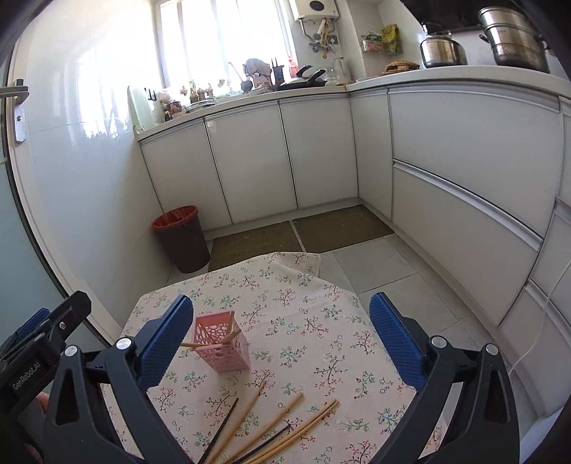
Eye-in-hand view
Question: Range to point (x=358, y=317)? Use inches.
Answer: Approximately 16.1 inches.

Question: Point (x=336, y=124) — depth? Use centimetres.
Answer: I'd estimate 109.1 centimetres.

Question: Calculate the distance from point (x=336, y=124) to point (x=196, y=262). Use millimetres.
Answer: Just about 1071 millimetres.

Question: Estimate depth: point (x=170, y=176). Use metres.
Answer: Around 1.095 metres.

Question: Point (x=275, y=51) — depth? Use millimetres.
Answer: Maybe 1316 millimetres.

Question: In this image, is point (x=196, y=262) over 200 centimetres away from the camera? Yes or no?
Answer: no

